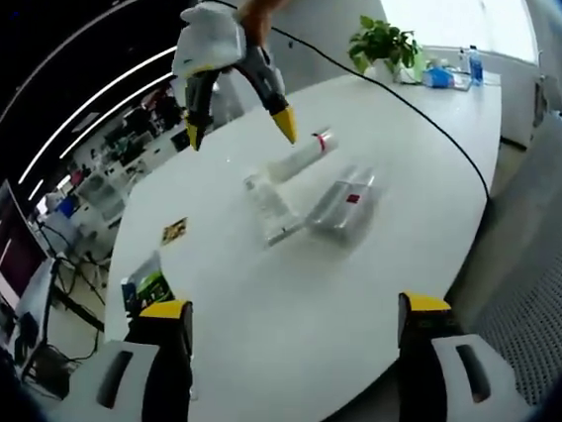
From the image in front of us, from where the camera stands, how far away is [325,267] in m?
0.224

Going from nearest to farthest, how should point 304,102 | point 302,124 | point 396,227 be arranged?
point 396,227
point 302,124
point 304,102

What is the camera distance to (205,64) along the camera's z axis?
15.4 centimetres

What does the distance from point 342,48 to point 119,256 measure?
3033mm

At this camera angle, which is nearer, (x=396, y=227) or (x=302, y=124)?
(x=396, y=227)

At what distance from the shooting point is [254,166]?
0.490 metres

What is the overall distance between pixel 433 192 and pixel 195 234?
1.306ft

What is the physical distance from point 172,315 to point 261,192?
0.901 feet

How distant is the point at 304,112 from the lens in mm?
732

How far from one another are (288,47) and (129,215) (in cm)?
340.1

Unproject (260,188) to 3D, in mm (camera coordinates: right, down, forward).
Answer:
(-34, -37, 351)

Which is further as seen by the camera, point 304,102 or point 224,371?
point 304,102

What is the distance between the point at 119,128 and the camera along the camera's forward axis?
343.7 centimetres

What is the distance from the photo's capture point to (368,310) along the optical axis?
169 millimetres

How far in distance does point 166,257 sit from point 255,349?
0.830 feet

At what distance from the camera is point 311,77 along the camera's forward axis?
2.794m

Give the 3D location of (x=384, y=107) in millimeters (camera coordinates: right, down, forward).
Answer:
(319, -318, 536)

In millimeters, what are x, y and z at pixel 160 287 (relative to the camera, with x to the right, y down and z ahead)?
(-194, 125, 282)

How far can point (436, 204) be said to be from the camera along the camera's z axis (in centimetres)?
22.1

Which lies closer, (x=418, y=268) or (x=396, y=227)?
(x=418, y=268)

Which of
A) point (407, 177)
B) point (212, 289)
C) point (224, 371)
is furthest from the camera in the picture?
point (407, 177)

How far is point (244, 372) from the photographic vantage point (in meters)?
0.158

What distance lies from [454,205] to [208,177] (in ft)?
1.804
